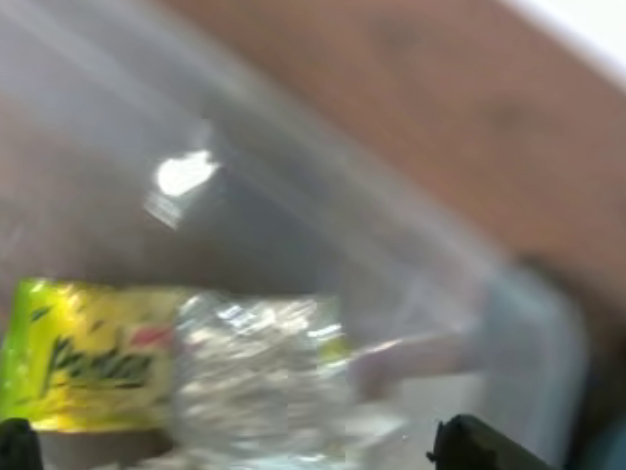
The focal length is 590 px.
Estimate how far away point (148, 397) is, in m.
0.193
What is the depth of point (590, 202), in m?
0.357
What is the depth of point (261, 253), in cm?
27.5
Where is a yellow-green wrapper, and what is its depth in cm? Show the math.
Position in the image: (83, 364)
Endpoints: (86, 431), (95, 285)
Apparent size = √((95 - 86)² + (431 - 285)²) = 146 px
Real size ≈ 4.7 cm
Depth = focal length · real size / apparent size = 590 · 4.7 / 146 = 19.0 cm
